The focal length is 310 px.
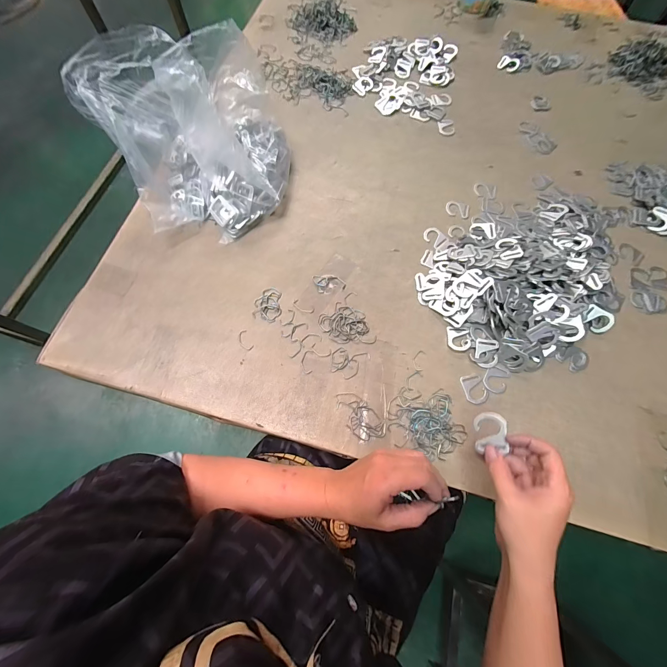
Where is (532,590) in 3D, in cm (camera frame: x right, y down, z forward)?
(17.8, 23.0, 27.3)

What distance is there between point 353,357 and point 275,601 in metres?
0.303

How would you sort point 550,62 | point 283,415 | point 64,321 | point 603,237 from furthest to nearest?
point 550,62, point 603,237, point 64,321, point 283,415

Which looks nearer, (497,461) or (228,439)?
(497,461)

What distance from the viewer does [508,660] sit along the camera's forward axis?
0.271 meters

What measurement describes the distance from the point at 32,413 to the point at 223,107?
4.779 ft

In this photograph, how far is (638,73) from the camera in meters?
0.719

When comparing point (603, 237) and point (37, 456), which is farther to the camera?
point (37, 456)

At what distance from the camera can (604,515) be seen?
0.412 meters

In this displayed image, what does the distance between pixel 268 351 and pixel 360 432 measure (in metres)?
0.185

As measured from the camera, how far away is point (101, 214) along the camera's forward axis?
1.232 metres

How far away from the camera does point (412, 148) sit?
25.29 inches

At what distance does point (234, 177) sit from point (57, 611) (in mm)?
561

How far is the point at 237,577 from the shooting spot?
0.240m

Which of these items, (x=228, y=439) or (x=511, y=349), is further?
(x=228, y=439)

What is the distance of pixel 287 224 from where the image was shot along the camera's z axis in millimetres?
570

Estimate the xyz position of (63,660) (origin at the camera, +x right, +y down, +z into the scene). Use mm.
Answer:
(-111, 135, 126)

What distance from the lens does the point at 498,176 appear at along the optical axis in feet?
2.045

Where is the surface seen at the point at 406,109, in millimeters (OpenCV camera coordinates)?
(162, -501, 682)

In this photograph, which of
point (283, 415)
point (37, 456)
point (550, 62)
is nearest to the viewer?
point (283, 415)

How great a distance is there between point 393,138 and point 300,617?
2.565 ft

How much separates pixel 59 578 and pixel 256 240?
500 millimetres

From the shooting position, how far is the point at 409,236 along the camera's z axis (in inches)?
22.20
